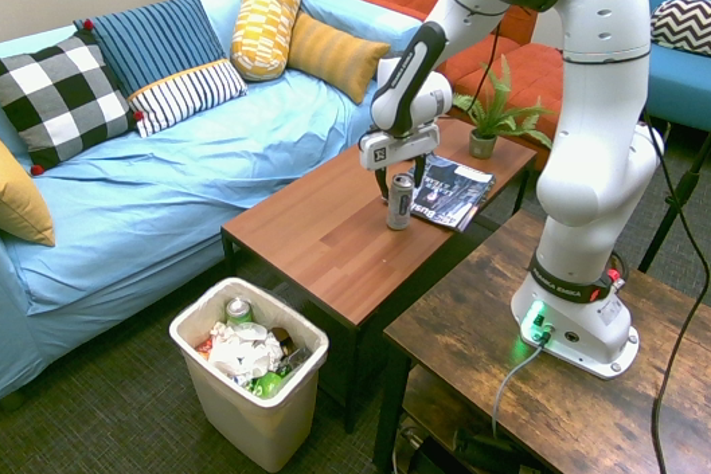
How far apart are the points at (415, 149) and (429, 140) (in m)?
0.040
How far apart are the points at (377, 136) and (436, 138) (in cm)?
15.4
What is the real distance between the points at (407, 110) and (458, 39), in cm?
16.9
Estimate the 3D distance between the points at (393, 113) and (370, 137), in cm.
17.8
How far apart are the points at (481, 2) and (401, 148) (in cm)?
43.9
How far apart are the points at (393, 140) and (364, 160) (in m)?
0.078
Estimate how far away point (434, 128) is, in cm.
122.7
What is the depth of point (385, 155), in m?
1.207
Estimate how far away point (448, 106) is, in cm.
108.2
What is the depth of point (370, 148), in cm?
118.2
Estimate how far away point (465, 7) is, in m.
0.865
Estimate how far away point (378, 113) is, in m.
1.040
